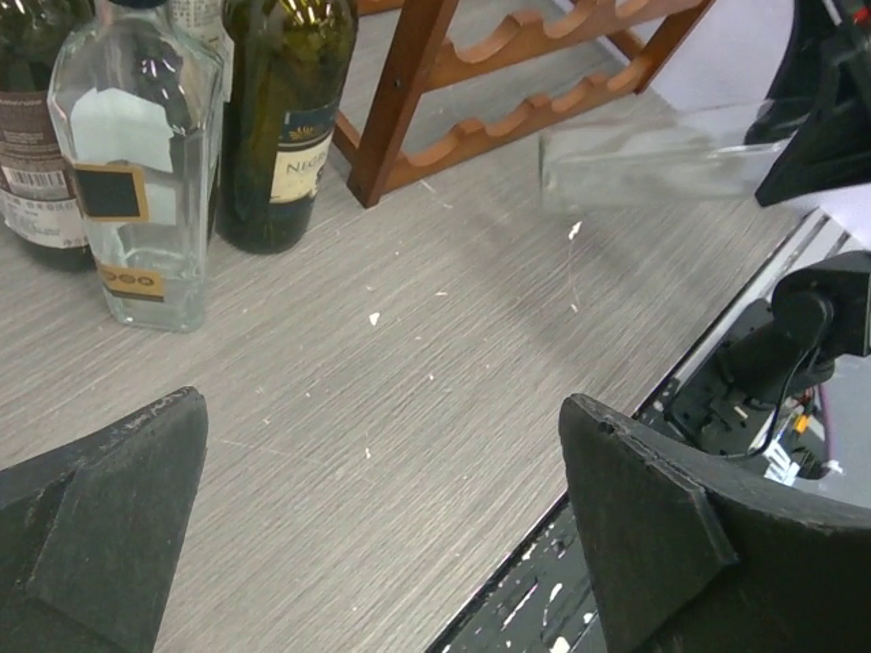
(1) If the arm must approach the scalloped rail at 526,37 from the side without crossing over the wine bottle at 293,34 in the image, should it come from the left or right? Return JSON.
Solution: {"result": "right"}
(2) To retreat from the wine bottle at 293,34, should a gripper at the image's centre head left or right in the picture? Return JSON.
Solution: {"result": "right"}
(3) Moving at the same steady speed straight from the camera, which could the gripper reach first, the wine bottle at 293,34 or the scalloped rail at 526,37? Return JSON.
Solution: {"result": "the wine bottle"}
